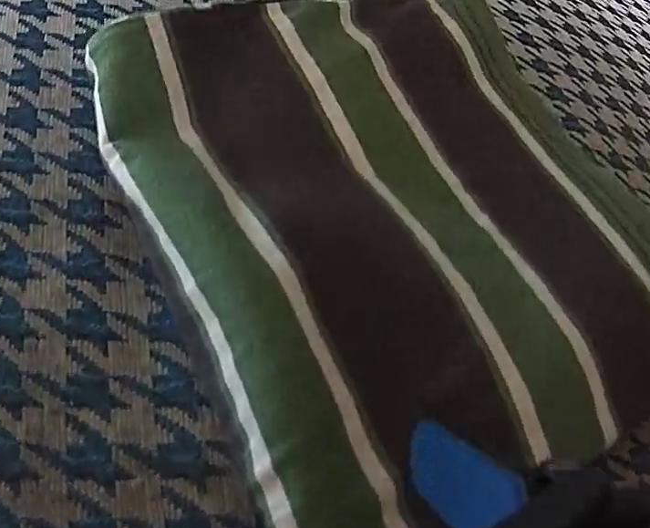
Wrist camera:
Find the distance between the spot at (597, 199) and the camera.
Approx. 24.8 centimeters
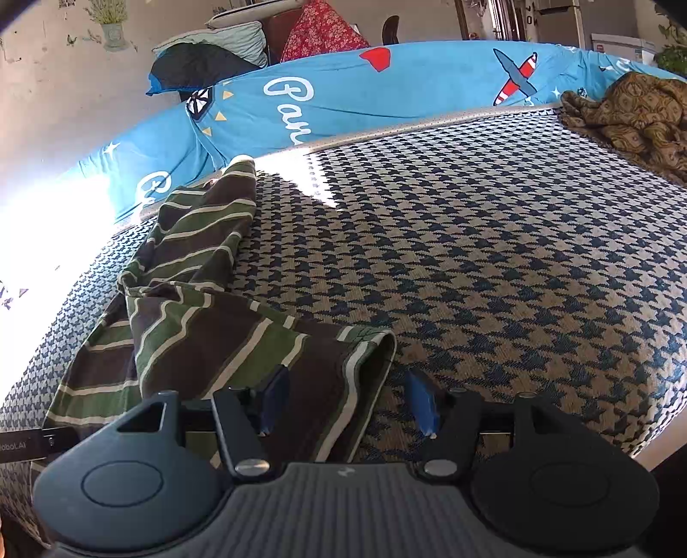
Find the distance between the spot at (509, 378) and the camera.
Approx. 15.2 centimeters
